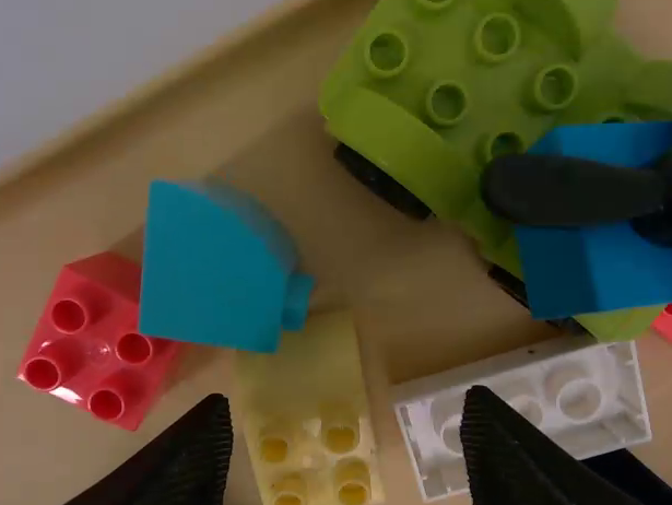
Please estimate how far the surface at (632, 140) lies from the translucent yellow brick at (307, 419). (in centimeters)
Approximately 9.2 centimeters.
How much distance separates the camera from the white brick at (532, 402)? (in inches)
4.5 inches.
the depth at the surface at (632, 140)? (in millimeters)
Around 73 millimeters.
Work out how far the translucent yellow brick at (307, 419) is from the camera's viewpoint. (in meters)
Its depth is about 0.108 meters.
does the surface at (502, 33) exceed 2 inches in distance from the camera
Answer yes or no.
Yes.
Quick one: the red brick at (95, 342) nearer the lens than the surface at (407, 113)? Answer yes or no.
No.
